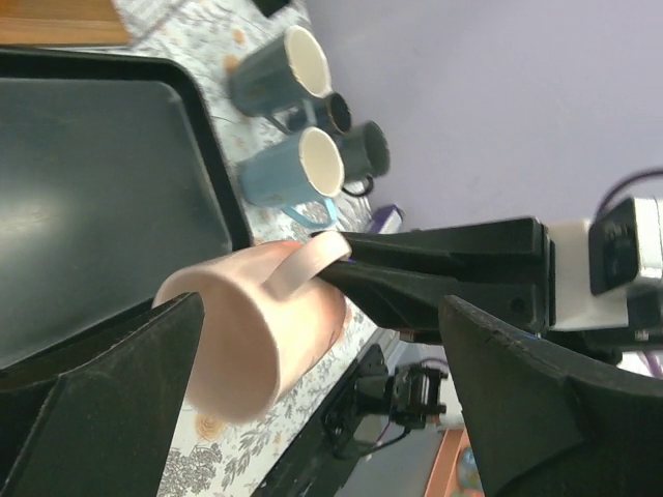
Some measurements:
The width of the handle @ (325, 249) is 15mm.
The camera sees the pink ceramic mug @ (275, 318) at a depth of 197mm.
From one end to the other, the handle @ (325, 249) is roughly 47mm.
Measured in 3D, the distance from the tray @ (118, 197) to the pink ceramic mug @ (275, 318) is 265mm.
